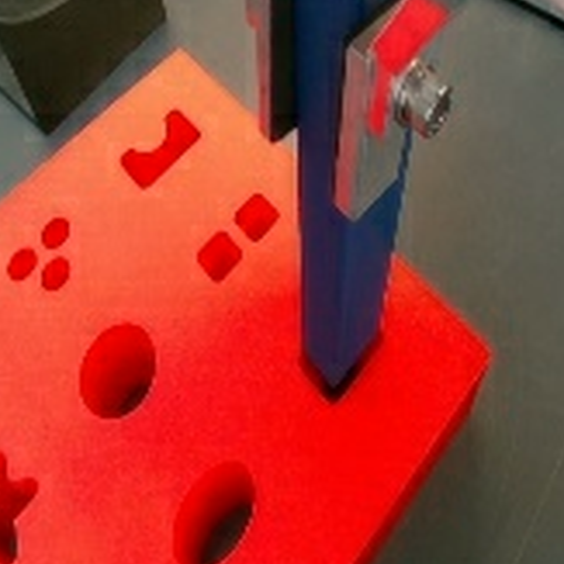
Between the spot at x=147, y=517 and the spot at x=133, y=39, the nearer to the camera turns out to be the spot at x=147, y=517.
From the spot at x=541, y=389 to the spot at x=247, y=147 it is 18 cm.
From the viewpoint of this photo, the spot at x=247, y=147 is 30 cm away.
